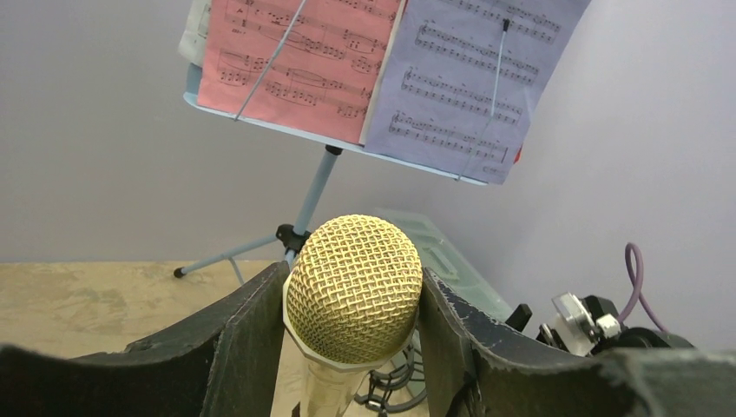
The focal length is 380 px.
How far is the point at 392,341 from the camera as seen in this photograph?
11.4cm

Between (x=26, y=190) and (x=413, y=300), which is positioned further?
(x=26, y=190)

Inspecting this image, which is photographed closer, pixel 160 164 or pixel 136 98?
pixel 136 98

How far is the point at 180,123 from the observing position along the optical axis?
0.643 metres

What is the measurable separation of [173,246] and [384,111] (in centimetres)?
56.5

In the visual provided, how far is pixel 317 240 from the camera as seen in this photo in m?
0.120

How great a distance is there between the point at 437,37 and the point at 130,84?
1.544 ft

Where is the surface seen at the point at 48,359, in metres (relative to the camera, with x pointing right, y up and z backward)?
(-0.034, -0.016, -0.039)

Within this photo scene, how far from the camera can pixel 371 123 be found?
1.490ft

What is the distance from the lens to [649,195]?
670mm

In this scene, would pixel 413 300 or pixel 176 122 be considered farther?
pixel 176 122

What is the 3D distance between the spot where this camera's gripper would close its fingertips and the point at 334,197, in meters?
0.776

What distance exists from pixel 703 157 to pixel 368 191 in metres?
0.661

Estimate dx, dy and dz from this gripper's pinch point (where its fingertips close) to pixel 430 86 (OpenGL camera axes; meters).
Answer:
(0.076, 0.174, -0.303)

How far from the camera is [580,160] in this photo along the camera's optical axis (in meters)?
0.768

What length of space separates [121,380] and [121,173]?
0.720 m

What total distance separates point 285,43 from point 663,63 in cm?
67.2

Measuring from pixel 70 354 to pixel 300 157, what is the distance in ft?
1.661

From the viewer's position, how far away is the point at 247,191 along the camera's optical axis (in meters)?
0.786

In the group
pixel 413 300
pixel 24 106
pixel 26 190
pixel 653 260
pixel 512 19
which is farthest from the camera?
pixel 653 260

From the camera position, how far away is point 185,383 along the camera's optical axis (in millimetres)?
61

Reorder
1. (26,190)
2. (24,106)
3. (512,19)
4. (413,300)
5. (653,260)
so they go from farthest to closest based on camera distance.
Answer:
(653,260), (26,190), (24,106), (512,19), (413,300)

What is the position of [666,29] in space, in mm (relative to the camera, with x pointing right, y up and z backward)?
(526, 322, -664)

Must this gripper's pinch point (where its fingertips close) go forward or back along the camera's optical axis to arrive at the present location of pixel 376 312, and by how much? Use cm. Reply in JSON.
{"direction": "back", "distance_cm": 3.9}

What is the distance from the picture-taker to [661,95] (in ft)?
2.178

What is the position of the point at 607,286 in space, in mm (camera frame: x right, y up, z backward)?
(450, -146, -713)

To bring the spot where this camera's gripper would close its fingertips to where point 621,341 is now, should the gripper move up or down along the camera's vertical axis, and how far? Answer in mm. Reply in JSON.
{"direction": "down", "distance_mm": 132}
